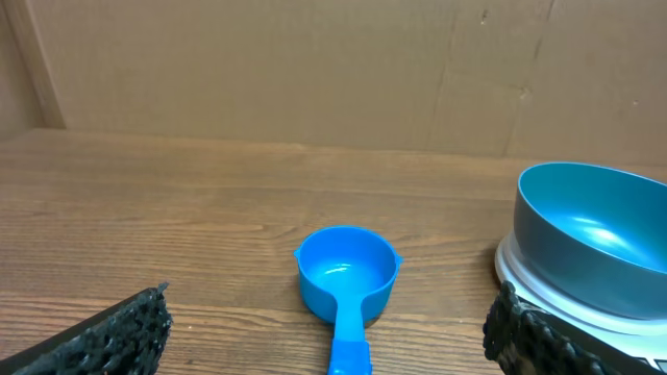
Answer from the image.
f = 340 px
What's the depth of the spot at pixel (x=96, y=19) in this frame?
It's 20.2 in away.
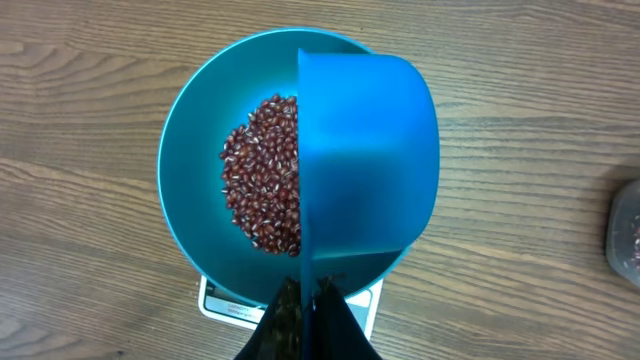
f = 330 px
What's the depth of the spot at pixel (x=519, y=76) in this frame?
It's 10.7 in away.
